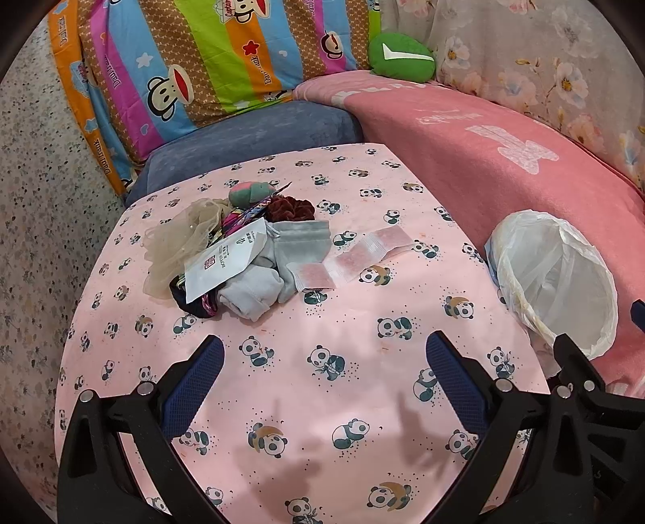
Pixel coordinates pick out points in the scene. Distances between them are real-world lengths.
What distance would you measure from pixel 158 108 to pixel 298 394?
3.341ft

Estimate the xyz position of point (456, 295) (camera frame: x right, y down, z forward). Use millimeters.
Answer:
(148, 37, 247)

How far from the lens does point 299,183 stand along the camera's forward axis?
0.419 meters

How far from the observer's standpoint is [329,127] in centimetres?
73.3

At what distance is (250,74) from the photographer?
0.760 meters

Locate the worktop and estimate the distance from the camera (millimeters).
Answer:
(282, 403), 194 millimeters

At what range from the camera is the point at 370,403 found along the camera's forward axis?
188 millimetres

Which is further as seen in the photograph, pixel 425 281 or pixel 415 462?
pixel 425 281

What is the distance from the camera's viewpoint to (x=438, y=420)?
0.167 m

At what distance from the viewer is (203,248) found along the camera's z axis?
270 mm

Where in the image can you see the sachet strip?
[355,258]

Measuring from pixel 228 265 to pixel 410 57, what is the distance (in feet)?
4.320

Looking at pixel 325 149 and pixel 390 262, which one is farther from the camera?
pixel 325 149

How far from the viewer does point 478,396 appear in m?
0.062

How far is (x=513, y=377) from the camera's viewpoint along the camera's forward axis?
0.570ft

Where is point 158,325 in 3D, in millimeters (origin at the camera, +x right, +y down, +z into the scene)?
(-210, 80, 258)

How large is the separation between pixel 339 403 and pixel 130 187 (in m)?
1.099

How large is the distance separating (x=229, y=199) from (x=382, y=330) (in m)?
0.274

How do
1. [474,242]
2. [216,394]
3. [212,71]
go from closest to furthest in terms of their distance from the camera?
[216,394] < [474,242] < [212,71]
